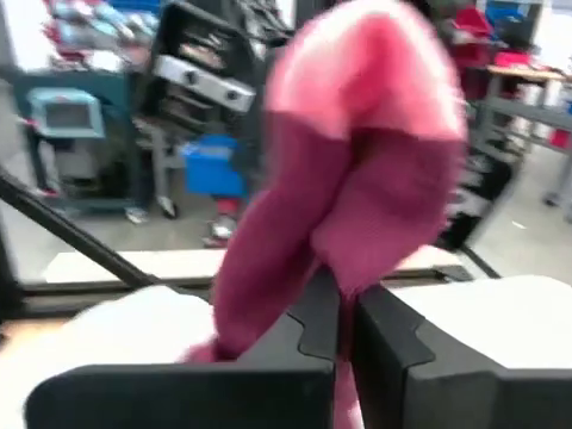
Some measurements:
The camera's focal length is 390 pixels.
Q: Identify the one closer to the camera: the spot at pixel x=19, y=254 or the spot at pixel x=447, y=346. Reply in plain English.
A: The spot at pixel x=447, y=346 is nearer.
Q: Would you say the spot at pixel x=104, y=229 or the spot at pixel x=197, y=106 is farther from the camera? Reply in plain English.
A: The spot at pixel x=104, y=229, I'd say.
Q: Quick one: the spot at pixel x=54, y=250 or the spot at pixel x=406, y=196, which is farther out from the camera? Reply in plain English.
A: The spot at pixel x=54, y=250 is the more distant one.
Q: In this picture, how far from the camera is the spot at pixel x=99, y=190? Reply in plain English.
A: The depth is 2.48 m.
Q: Please give distance of the spot at pixel x=54, y=250 from the spot at pixel x=99, y=190. Reply in plain English.
A: About 0.51 m, straight-line.
Q: If I drew a straight line from the spot at pixel x=406, y=196 to the spot at pixel x=197, y=106, how long would it be? Reply in plain English.
A: Roughly 0.14 m.
Q: Estimate, in the real 3D scene, the distance from the spot at pixel x=19, y=254 to the spot at pixel x=104, y=229. Reply in plain English.
A: approx 0.43 m
